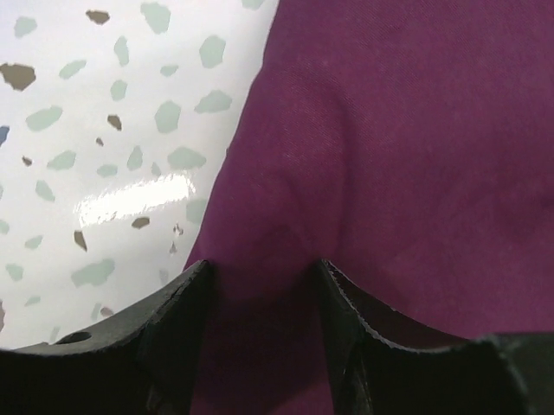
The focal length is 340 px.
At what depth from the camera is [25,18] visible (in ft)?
0.614

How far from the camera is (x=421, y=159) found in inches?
6.70

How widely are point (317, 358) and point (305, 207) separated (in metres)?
0.075

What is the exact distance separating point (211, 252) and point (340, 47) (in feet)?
0.375

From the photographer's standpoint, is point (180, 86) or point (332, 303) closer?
point (332, 303)

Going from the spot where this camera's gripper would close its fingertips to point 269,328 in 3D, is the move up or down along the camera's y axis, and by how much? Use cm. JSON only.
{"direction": "down", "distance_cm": 3.2}

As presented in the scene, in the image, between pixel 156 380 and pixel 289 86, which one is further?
pixel 289 86

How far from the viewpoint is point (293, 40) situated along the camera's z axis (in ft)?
0.532

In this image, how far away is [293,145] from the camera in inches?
6.01

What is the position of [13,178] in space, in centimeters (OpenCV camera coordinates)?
(-15.3, -1.8, 18.9)

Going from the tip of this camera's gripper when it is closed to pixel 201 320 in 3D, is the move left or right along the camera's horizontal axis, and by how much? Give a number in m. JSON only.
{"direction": "left", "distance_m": 0.023}

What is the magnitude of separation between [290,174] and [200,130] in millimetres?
72

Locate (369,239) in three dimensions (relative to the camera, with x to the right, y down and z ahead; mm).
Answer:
(44, 15, 173)

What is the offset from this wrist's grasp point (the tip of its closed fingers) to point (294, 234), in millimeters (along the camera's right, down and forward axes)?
(14, -13, 9)

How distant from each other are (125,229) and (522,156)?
221 mm

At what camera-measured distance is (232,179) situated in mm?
154

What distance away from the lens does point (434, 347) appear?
0.193ft

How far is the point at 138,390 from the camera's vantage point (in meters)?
0.070

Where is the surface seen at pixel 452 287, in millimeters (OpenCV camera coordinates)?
(91, 41, 179)

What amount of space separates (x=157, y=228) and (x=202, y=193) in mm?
33

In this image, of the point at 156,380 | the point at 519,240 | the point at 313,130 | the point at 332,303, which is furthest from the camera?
the point at 519,240

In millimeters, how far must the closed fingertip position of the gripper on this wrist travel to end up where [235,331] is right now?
36

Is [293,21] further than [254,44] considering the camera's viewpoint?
No

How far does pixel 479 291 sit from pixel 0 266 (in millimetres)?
267

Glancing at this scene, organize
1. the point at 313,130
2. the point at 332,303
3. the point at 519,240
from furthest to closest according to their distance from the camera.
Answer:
the point at 519,240, the point at 313,130, the point at 332,303

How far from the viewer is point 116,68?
190 millimetres

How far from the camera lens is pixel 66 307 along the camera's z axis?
192mm
